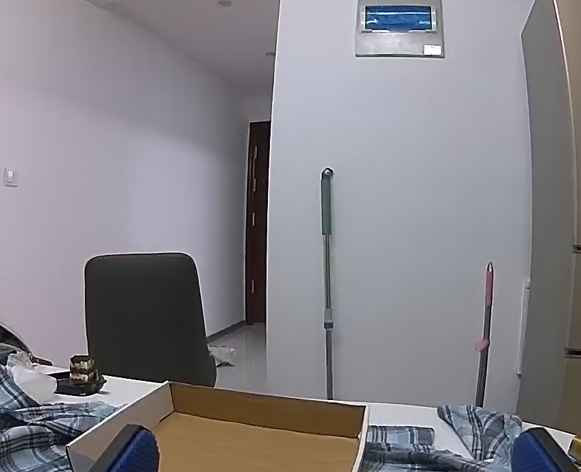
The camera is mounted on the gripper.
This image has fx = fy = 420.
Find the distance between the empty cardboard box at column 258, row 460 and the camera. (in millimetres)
361 mm.

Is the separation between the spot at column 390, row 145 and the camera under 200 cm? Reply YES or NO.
YES.

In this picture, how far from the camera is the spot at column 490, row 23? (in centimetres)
135 cm.

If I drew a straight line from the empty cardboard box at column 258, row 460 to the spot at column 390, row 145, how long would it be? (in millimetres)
1290 mm.

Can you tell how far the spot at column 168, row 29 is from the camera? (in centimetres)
276 cm.

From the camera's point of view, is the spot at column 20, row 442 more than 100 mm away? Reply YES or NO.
YES.

